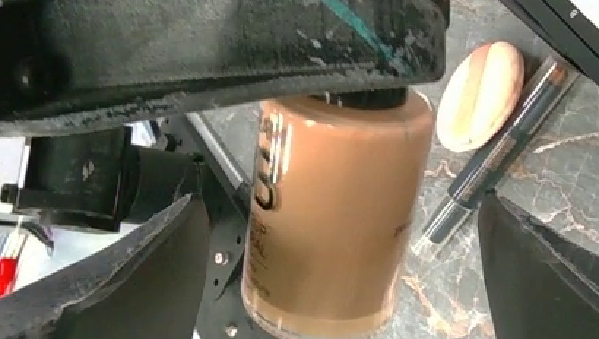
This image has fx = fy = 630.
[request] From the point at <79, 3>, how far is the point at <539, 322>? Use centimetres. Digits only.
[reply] 9.5
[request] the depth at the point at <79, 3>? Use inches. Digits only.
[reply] 4.4
